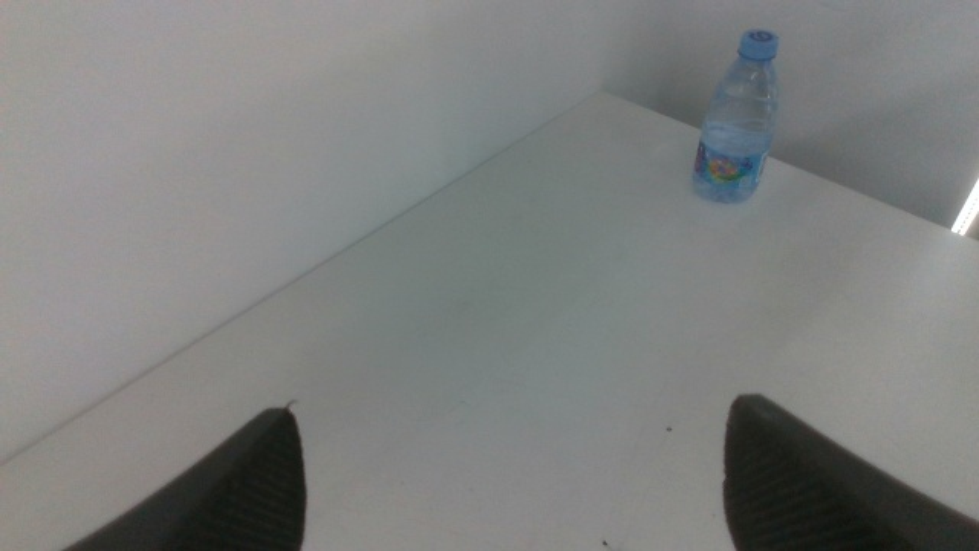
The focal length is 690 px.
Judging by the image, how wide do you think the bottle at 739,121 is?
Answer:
About 60 millimeters.
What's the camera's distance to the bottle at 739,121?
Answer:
About 623 millimeters from the camera.
